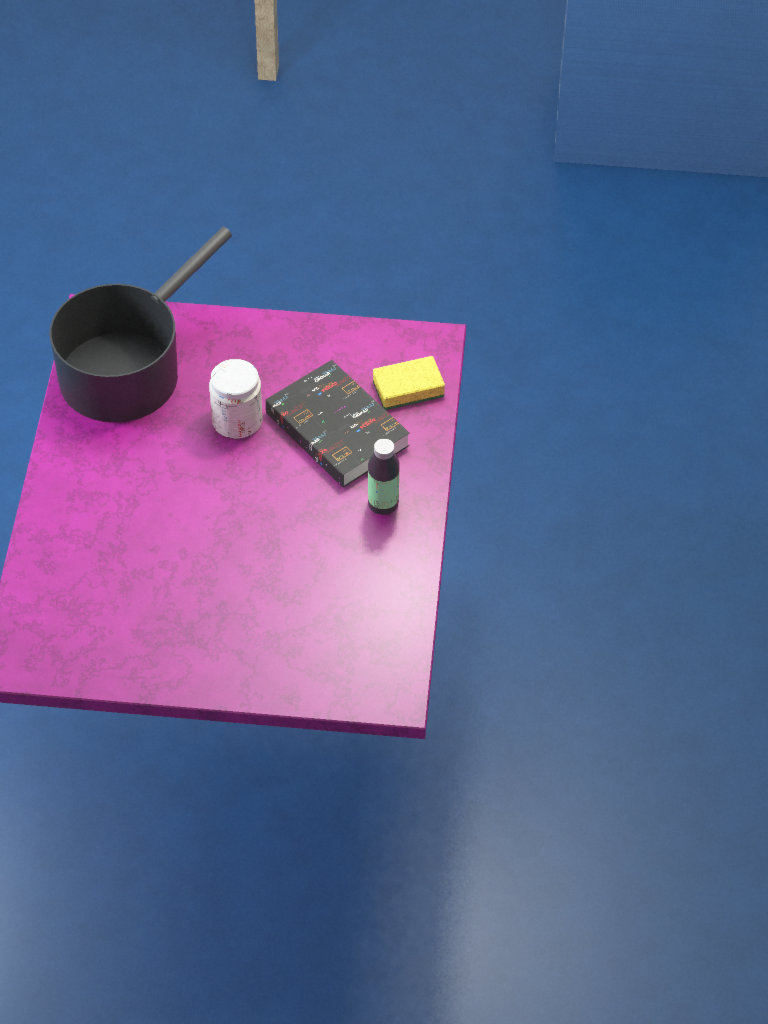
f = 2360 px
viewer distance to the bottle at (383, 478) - 3.6 metres
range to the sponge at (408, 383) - 3.8 metres
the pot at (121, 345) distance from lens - 3.9 metres
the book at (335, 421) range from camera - 3.7 metres
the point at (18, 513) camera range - 3.7 metres
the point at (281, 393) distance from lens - 3.8 metres
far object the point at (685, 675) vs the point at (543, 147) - the point at (543, 147)
